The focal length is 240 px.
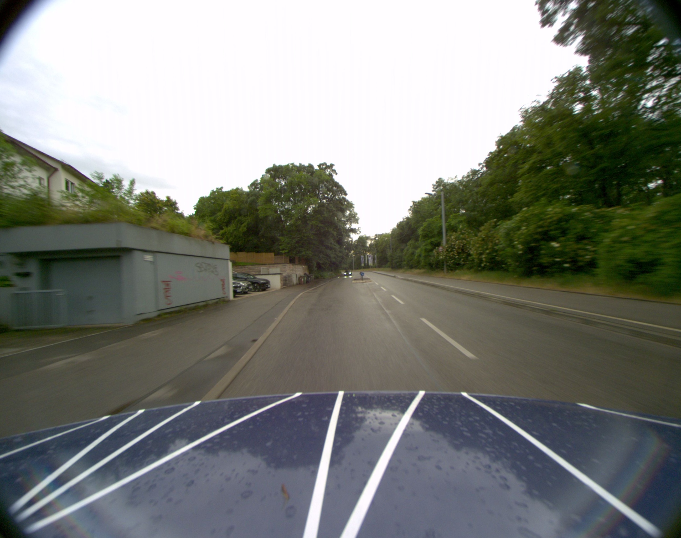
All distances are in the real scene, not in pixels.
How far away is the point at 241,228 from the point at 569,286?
37.6 meters

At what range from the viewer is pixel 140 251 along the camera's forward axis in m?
7.55

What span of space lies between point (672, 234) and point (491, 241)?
1076 centimetres

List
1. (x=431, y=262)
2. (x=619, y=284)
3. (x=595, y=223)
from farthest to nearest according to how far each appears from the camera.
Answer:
(x=431, y=262) > (x=595, y=223) > (x=619, y=284)

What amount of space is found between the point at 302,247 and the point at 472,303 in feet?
89.6

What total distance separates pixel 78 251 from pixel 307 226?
29671mm

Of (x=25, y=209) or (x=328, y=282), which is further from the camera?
(x=328, y=282)

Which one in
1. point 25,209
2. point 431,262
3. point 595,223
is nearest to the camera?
point 25,209

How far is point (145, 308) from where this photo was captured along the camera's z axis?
25.2 ft

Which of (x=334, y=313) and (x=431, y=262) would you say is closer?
(x=334, y=313)

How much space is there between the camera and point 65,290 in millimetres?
7517

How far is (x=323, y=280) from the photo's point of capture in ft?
117

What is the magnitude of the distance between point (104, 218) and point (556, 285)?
16621 millimetres

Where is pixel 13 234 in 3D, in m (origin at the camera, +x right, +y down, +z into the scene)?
(-9.48, -1.07, 6.90)

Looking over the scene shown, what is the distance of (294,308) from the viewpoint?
422 inches

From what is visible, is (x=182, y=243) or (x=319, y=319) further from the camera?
(x=182, y=243)

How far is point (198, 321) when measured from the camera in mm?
8251

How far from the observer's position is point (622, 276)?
8.25m

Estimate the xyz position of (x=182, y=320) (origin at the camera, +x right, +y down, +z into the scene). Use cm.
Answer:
(-560, 171, 839)

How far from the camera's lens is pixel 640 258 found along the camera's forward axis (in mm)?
7306

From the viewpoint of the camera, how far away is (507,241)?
1371 centimetres

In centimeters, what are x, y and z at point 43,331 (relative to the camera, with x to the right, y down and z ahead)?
(-865, 174, 693)

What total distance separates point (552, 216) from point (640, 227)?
3.95 m
